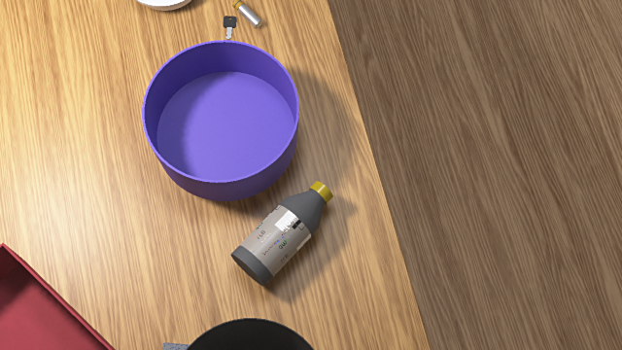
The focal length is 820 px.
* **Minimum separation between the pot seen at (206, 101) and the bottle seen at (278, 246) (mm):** 34 millimeters
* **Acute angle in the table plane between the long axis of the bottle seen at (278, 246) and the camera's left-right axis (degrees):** 48 degrees
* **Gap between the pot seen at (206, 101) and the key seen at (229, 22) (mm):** 50 millimeters
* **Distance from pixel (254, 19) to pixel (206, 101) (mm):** 139 millimeters
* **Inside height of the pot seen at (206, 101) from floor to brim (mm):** 75 millimeters
